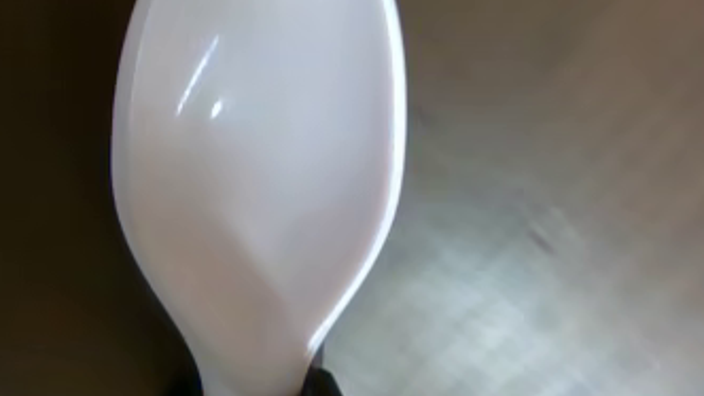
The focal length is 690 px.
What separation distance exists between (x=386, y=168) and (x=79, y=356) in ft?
0.158

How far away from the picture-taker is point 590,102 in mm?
92

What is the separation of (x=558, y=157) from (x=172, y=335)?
56mm

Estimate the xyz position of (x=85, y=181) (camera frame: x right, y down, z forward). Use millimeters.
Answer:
(-33, -2, 81)

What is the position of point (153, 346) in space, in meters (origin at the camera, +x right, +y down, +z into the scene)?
(-0.027, 0.020, 0.091)

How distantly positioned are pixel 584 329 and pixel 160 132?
67 millimetres

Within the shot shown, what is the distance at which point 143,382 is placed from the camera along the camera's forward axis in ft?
0.305

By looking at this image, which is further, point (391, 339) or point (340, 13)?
point (391, 339)

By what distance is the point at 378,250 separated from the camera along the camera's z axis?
9.1 centimetres

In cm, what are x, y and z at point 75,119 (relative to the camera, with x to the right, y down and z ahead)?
(-3.3, -0.9, 7.8)

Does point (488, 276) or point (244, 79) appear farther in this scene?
point (488, 276)

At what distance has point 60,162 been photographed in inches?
3.12

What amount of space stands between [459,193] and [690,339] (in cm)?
4.5

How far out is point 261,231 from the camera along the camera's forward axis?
0.083 meters

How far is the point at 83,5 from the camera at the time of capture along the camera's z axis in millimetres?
74

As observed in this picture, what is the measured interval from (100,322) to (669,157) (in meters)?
0.078

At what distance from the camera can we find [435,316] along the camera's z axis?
0.325 feet

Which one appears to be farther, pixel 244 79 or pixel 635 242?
pixel 635 242

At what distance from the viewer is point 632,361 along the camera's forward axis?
0.110 metres

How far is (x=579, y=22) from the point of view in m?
0.088

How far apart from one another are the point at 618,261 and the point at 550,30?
0.115 feet
